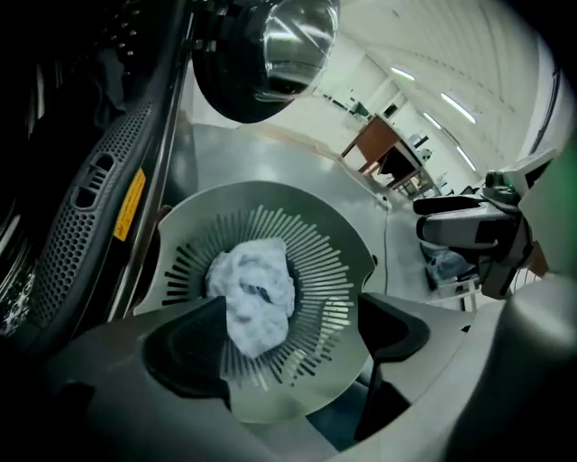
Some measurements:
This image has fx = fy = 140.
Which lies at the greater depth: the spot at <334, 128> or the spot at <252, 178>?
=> The spot at <334, 128>.
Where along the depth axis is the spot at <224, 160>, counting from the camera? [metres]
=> 0.537 meters.
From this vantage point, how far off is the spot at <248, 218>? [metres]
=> 0.270 meters.
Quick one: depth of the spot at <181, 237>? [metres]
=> 0.160 meters.
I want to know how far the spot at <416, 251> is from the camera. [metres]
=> 0.980 meters.
